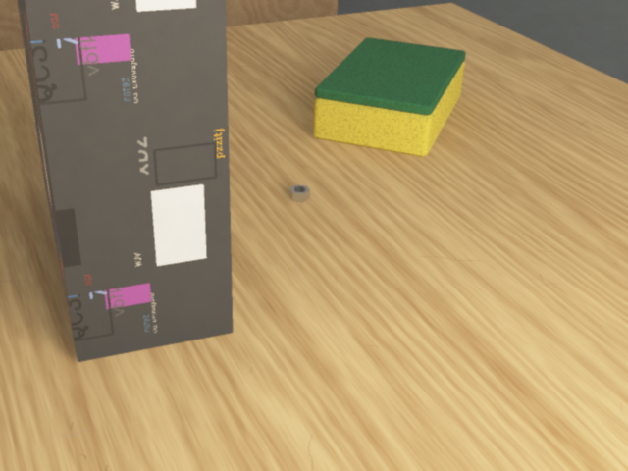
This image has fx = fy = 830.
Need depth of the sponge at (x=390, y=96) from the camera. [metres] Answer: 0.480 m.
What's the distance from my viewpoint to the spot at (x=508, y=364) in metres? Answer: 0.327 m.
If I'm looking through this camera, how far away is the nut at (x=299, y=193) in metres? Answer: 0.433 m.
